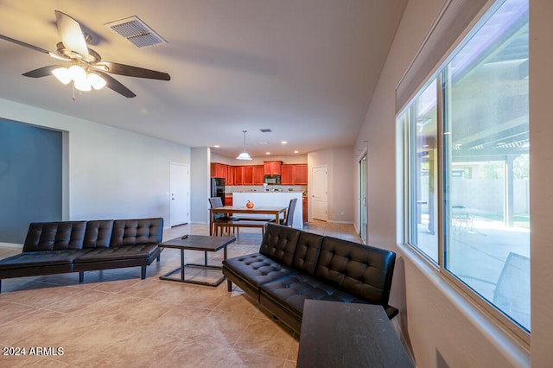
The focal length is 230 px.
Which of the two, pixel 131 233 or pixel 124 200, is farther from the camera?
pixel 124 200

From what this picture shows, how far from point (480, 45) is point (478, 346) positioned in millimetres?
1267

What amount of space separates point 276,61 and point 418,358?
280 centimetres

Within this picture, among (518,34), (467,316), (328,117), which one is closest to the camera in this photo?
(518,34)

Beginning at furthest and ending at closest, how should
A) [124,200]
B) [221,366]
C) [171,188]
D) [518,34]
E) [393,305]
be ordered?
[171,188] > [124,200] > [393,305] > [221,366] > [518,34]

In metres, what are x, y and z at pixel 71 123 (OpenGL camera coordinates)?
(-3.97, 1.16, -4.47)

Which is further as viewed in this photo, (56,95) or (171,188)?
(171,188)

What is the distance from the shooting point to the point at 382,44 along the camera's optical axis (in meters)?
2.19

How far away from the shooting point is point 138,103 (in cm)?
375

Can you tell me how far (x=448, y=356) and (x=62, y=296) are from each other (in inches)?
145

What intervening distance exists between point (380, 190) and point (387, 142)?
0.62 m

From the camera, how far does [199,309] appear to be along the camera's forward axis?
7.89 feet

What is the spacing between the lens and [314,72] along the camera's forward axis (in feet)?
8.96

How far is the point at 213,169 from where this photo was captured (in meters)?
8.68

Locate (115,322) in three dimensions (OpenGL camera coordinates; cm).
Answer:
(-151, -130, -217)

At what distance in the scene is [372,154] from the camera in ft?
11.0

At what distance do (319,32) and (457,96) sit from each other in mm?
1289

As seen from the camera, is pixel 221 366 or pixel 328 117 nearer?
pixel 221 366

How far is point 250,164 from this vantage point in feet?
34.3

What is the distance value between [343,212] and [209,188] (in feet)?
15.0

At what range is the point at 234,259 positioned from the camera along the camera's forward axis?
109 inches

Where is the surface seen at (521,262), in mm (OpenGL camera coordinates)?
(865, -276, -816)

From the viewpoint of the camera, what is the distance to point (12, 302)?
2.53 m
